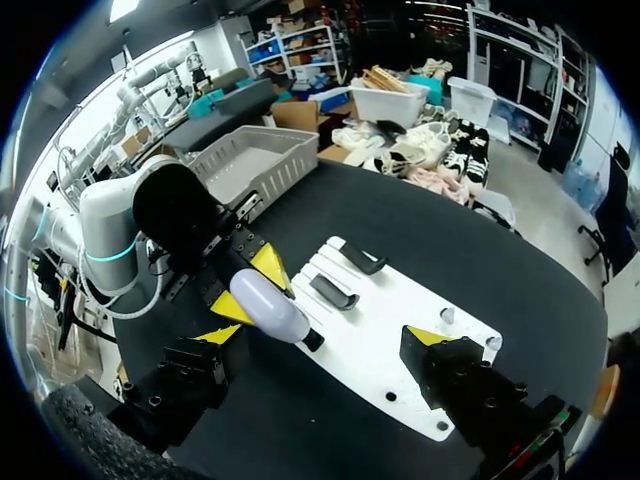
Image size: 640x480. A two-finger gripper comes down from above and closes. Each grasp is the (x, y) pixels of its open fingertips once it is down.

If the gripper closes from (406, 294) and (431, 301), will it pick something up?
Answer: No

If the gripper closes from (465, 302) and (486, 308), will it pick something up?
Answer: No

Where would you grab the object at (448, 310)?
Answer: [[430, 315], [455, 317]]

